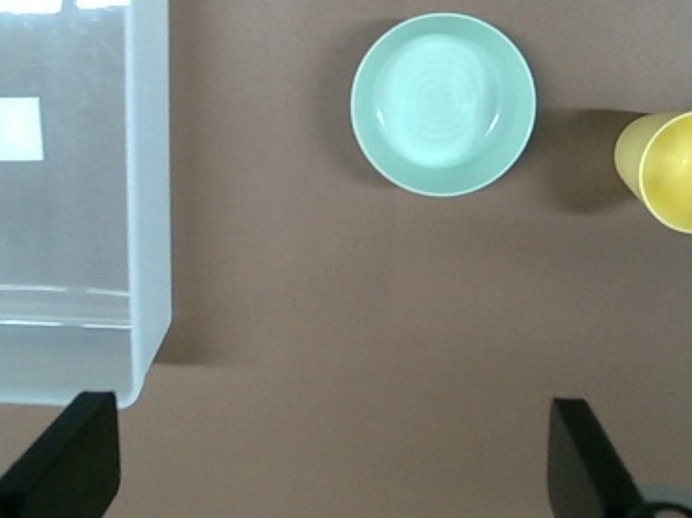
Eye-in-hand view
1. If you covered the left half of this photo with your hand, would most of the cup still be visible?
yes
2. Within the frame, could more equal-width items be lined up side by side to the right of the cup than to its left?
no
